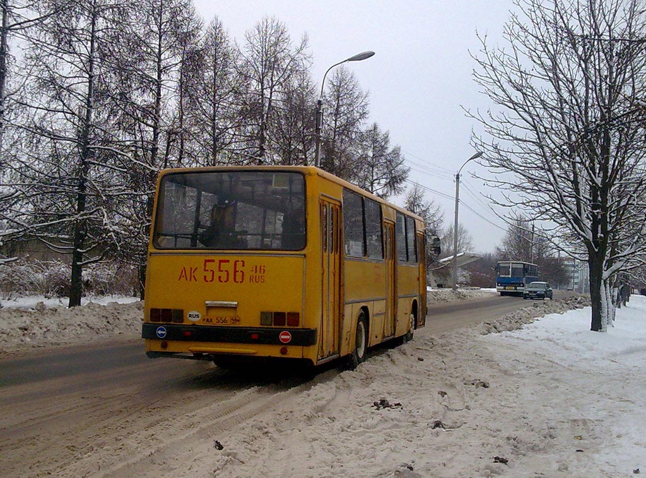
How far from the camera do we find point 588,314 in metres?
28.2

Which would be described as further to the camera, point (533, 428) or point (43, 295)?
point (43, 295)

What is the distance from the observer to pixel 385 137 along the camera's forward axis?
42375 mm

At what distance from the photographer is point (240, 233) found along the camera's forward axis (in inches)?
352

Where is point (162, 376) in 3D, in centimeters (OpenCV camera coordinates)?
(-247, 212, 989)

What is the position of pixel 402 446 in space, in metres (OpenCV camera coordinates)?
(0.74, 1.92, 5.95)

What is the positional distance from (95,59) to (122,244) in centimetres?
560

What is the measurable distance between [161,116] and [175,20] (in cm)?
322

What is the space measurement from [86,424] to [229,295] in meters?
2.63

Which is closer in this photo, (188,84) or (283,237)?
(283,237)

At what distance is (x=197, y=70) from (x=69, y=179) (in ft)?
19.5

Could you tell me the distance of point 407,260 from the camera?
48.0ft

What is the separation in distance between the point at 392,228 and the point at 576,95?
679 centimetres

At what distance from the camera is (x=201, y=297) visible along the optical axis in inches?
348

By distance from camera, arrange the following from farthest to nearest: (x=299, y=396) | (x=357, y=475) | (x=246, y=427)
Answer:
(x=299, y=396) > (x=246, y=427) > (x=357, y=475)

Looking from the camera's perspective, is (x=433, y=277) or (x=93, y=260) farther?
(x=433, y=277)

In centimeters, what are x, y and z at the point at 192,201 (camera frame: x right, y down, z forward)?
(-191, -55, 936)

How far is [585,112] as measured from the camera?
1622 cm

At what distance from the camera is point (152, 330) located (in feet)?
29.3

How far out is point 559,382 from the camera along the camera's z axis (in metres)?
9.81

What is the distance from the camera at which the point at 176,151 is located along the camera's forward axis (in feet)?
71.2

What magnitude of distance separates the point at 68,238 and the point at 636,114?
16.3 metres

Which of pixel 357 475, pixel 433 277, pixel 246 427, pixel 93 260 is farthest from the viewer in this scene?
pixel 433 277
